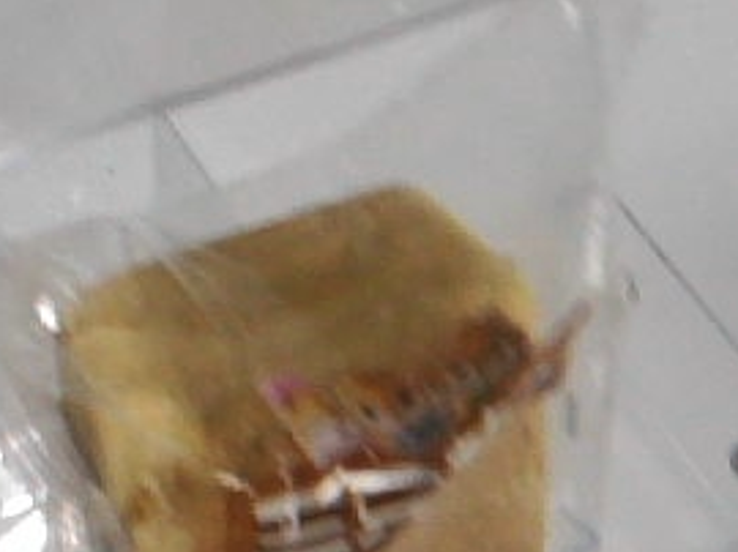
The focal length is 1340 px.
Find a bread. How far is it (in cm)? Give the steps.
Location: (239, 340)
Endpoints: (122, 536), (537, 398)
Size in the image = √((537 − 122)² + (536 − 398)²) = 437 px
True size ≈ 6.4 cm
Depth = focal length × true size ÷ size in the image = 1340 × 6.4 ÷ 437 = 19.6 cm
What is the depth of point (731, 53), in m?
0.514
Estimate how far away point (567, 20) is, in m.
0.509
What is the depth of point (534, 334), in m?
0.194
